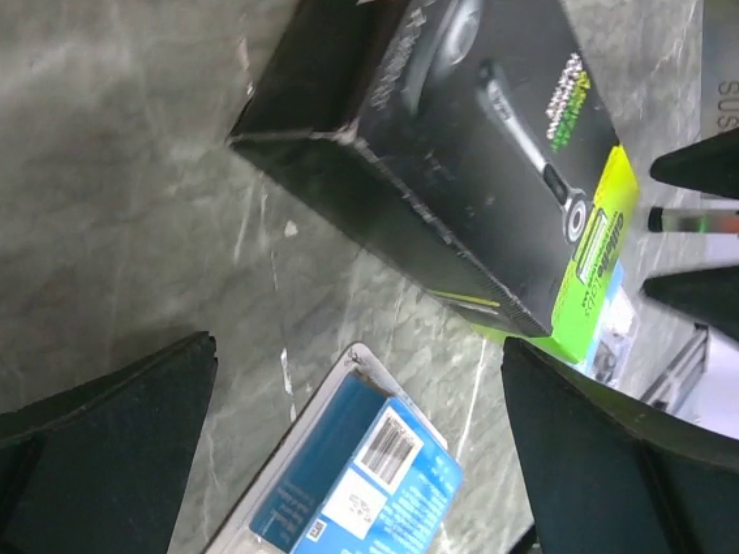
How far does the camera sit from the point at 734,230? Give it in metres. 0.398 metres.
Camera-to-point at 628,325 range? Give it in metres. 0.439 metres.
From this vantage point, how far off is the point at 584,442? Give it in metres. 0.089 metres.
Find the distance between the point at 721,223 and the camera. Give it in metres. 0.403 metres.
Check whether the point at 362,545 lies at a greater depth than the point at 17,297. Yes.
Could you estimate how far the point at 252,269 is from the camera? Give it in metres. 0.168 metres.
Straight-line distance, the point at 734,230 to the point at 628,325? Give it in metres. 0.110 metres.
